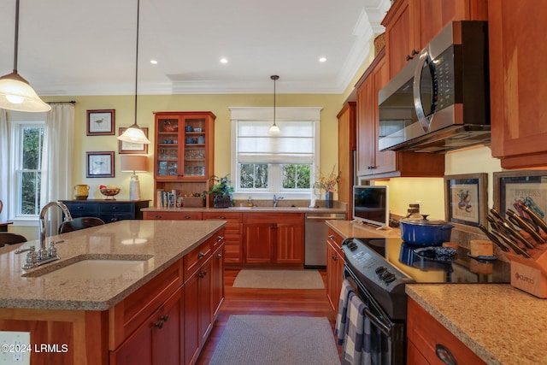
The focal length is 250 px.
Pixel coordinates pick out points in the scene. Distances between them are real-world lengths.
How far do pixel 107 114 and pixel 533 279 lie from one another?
551cm

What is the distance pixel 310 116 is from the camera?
4371 millimetres

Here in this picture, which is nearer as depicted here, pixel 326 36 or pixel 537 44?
pixel 537 44

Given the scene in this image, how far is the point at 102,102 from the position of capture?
179 inches

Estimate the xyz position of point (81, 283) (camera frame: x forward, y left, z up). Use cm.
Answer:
(96, 72, -38)

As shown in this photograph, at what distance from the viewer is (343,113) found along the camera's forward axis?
12.9 feet

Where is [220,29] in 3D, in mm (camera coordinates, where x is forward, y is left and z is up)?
(2949, 609, 1773)

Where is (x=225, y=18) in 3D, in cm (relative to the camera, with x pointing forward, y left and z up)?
(276, 52, 178)

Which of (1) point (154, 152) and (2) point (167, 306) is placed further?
(1) point (154, 152)

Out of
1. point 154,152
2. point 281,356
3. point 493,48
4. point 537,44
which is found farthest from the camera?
point 154,152

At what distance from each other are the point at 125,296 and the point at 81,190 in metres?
4.32

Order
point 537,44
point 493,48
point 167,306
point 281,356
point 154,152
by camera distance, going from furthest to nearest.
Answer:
point 154,152 > point 281,356 > point 167,306 > point 493,48 > point 537,44

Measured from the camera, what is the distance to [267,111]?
4395mm

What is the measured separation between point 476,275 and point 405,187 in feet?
4.52

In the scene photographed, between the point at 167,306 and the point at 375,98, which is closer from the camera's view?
the point at 167,306

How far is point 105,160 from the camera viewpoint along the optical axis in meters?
4.52

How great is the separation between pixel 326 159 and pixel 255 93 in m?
1.68

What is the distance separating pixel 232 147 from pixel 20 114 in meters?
3.79

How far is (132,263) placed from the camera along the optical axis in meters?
1.37

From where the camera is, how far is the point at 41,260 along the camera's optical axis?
1200 mm

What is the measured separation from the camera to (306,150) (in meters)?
4.42

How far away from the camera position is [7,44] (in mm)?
3246

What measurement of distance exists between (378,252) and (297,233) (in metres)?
2.36
